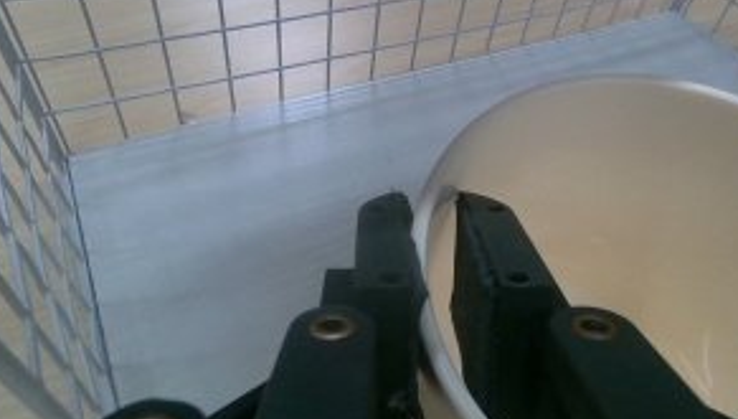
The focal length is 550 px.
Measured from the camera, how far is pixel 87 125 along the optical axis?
0.906 ft

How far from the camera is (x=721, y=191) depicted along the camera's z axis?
16.5 cm

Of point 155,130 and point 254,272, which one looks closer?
point 254,272

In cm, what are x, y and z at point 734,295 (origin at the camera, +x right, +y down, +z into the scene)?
(11.4, 2.7, 16.8)

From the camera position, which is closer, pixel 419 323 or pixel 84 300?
pixel 419 323

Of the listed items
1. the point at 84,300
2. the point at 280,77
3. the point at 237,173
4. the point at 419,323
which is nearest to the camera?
the point at 419,323

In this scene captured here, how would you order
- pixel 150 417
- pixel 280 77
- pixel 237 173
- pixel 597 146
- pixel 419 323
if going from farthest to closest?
1. pixel 280 77
2. pixel 237 173
3. pixel 597 146
4. pixel 419 323
5. pixel 150 417

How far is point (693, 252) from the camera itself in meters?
0.18

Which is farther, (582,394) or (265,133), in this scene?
(265,133)

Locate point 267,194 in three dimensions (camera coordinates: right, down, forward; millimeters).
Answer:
(-44, -7, 240)

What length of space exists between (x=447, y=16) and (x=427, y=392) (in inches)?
12.94

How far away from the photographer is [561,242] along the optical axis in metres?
0.18

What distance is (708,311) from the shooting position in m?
0.17

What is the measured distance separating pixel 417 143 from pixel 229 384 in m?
0.14

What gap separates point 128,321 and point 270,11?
9.21 inches

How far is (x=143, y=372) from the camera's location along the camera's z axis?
0.610 feet

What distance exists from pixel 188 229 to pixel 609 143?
16.0 centimetres

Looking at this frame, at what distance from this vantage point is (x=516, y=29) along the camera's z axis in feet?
1.18

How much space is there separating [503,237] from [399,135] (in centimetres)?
18.3

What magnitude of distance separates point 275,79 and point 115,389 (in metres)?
0.18

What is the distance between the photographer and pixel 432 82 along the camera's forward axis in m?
0.30

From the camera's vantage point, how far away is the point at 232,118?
0.878 ft

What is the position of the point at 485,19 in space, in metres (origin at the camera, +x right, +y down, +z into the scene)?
(0.079, -0.129, 0.370)
